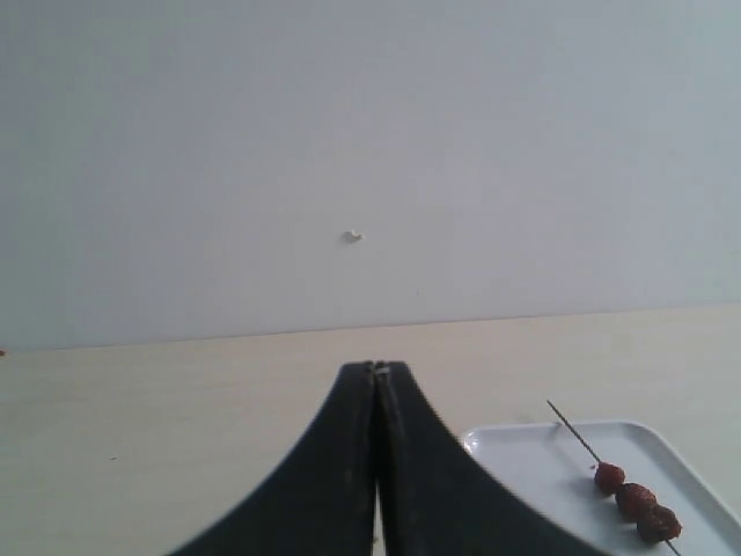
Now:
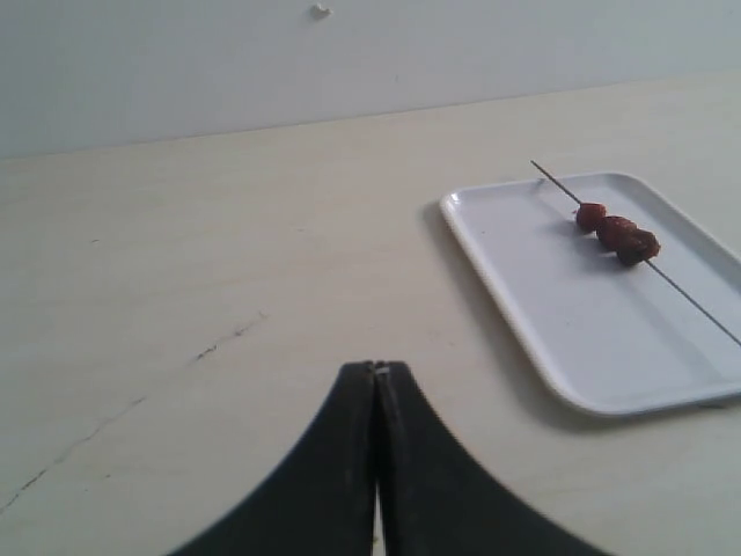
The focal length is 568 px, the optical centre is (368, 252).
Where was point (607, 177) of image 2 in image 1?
[623, 427]
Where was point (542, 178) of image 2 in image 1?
[558, 423]
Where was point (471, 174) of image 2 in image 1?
[488, 407]
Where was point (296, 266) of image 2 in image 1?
hidden
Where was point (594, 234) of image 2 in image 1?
[613, 498]
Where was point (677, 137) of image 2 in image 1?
[689, 382]
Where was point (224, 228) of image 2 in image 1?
[242, 453]
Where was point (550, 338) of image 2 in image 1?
out of view
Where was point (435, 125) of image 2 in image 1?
[453, 344]
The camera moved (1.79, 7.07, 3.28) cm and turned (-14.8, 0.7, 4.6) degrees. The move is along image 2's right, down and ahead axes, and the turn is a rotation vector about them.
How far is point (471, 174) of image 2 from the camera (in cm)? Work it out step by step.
Match in image 1: (488, 407)
Lens distortion: small
Corrected for the turn = (488, 407) rotated by (14.8, -0.7, -4.6) degrees = (483, 247)
Disparity in y = 247 - 174 = 73 px
Pixels from centre = 247 - 252 = -5 px
Depth = (focal length × move down - pixels from centre × move ahead) / disparity = (568 × 7.07 - (-5) × 3.28) / 73 = (4015.76 - (-16.4)) / 73 = 4032.16 / 73 = 55.2 cm
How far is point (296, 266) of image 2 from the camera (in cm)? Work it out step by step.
Match in image 1: hidden, so can't triangulate
Depth by eye ≈ 43.9 cm
